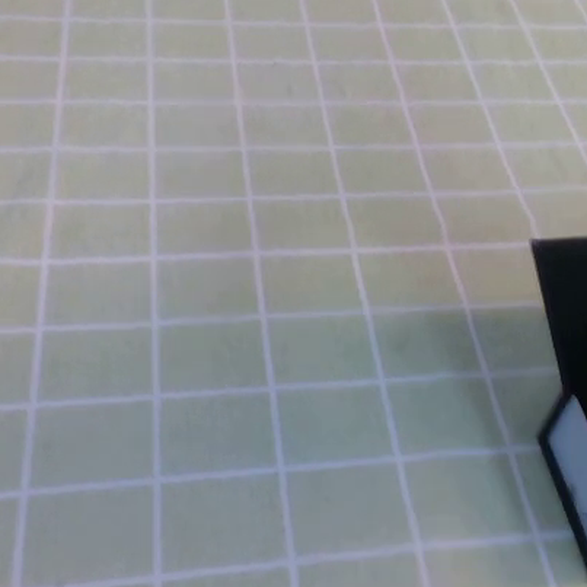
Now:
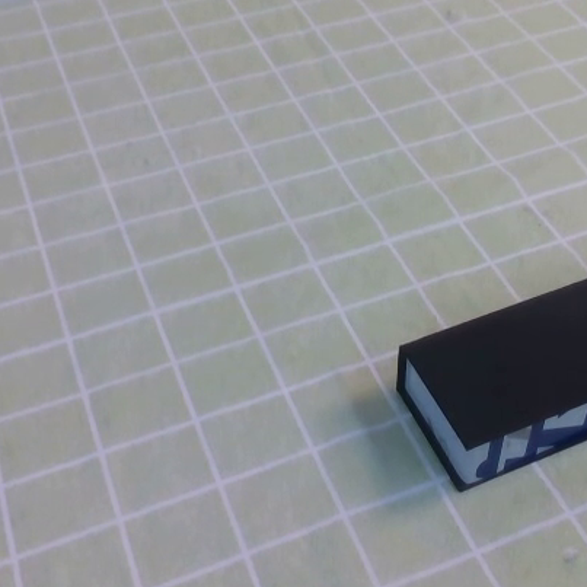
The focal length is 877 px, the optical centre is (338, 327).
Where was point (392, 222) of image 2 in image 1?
[548, 224]
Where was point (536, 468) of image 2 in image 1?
out of view
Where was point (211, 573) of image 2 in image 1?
[247, 576]
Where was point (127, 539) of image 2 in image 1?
[159, 506]
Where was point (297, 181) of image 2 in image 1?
[449, 151]
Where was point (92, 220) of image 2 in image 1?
[211, 136]
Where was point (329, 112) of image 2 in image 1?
[502, 86]
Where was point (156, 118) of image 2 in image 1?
[308, 46]
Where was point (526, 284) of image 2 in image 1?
out of view
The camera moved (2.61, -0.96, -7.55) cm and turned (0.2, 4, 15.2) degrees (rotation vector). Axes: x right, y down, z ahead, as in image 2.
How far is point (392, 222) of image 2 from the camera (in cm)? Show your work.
Match in image 1: (548, 224)
Lens distortion: small
With the camera's turn undone = (548, 224) rotated by (-0.2, -4, -15.2) degrees = (452, 186)
Disparity in x = 452 - 392 = 60 px
Pixels from centre = 452 - 338 = 114 px
Depth = (focal length × move right - pixels from centre × move ahead) / disparity = (877 × 2.61 - 114 × (-7.55)) / 60 = (2288.97 - (-860.7)) / 60 = 3149.67 / 60 = 52.5 cm
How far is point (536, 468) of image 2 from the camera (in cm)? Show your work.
Match in image 1: out of view, so can't triangulate
Depth ≈ 41.8 cm
